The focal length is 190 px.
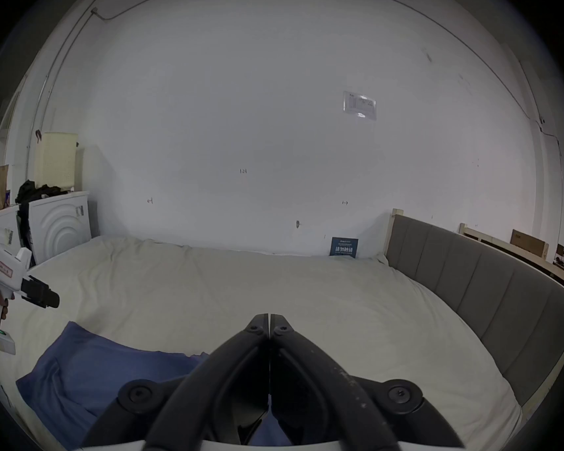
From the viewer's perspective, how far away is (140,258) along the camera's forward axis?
0.749 metres

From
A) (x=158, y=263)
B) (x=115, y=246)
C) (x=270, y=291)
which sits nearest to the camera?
(x=270, y=291)

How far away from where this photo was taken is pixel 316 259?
1018mm

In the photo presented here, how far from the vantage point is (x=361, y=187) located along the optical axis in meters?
1.065

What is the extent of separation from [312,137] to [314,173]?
0.211m

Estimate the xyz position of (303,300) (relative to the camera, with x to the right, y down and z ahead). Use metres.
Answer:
(0.075, 0.259, 0.611)

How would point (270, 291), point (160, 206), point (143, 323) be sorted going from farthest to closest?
point (160, 206), point (270, 291), point (143, 323)

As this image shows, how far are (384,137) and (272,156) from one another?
73.1 centimetres

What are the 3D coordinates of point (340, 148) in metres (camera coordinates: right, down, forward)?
(0.344, -0.453, 1.016)

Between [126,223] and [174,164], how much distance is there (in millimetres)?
595

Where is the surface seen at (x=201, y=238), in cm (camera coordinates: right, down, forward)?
(-50.1, 7.9, 109.2)

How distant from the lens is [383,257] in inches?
40.39

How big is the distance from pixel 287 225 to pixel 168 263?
2.220ft

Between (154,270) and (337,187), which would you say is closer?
(154,270)

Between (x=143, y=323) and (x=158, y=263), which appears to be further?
(x=158, y=263)

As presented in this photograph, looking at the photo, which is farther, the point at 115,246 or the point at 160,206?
the point at 160,206

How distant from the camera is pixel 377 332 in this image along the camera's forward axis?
0.445 m

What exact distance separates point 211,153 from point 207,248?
1.834ft

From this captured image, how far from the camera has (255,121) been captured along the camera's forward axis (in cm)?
97.2

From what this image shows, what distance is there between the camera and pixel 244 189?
3.436 ft

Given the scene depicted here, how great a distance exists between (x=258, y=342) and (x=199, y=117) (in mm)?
1229

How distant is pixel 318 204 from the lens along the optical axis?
1079mm

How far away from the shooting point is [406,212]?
43.40 inches
